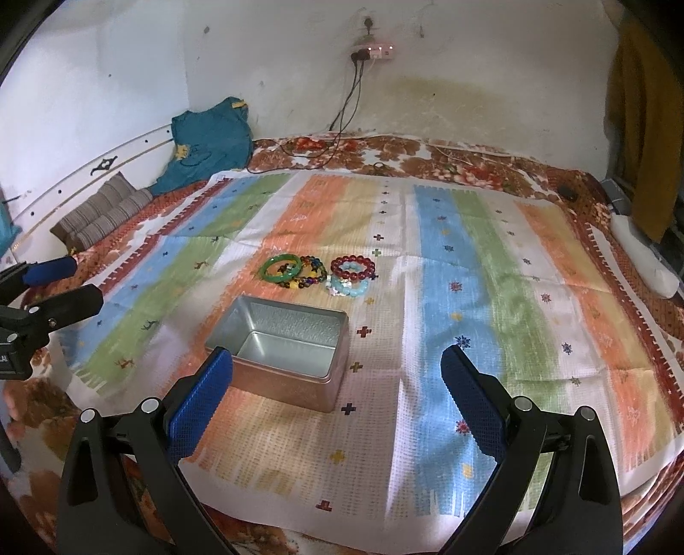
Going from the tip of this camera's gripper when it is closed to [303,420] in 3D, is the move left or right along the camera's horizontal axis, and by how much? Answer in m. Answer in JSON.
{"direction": "left", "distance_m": 0.041}

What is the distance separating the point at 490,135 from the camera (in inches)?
33.08

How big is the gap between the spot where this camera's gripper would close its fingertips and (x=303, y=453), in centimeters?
16.5

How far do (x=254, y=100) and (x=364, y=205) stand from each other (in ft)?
2.900

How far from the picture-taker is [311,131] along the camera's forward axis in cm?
103.9

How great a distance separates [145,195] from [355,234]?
809 millimetres

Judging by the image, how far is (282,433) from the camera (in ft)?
0.766

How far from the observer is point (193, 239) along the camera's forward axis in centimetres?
52.7

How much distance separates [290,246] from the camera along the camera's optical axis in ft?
1.648

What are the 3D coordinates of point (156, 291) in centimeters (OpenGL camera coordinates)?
(-34.6, -2.3, -40.4)

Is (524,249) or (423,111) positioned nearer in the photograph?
(524,249)

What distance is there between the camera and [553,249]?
0.491 meters

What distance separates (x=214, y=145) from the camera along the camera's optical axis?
0.900m

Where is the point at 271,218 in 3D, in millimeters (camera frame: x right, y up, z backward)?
(-162, 141, -588)

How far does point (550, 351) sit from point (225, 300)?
510mm

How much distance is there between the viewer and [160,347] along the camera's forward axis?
0.308 m

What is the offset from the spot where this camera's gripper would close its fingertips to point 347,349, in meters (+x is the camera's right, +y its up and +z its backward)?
(0.006, -0.044, -0.168)

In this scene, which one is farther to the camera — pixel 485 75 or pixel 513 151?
pixel 513 151

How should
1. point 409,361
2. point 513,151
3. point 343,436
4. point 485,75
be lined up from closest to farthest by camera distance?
point 343,436
point 409,361
point 485,75
point 513,151

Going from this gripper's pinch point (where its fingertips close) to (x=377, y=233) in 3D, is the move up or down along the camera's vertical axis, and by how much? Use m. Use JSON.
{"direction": "up", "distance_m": 0.129}

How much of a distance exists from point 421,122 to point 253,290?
942 mm

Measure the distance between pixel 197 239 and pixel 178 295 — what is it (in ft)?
0.597

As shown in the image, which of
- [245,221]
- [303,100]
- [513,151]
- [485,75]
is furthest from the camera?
[303,100]

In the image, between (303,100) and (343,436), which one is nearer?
(343,436)

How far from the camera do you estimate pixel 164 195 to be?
0.775 meters

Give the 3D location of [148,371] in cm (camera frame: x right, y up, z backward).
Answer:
(-26.6, -12.7, -27.4)

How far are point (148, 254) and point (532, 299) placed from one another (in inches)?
31.99
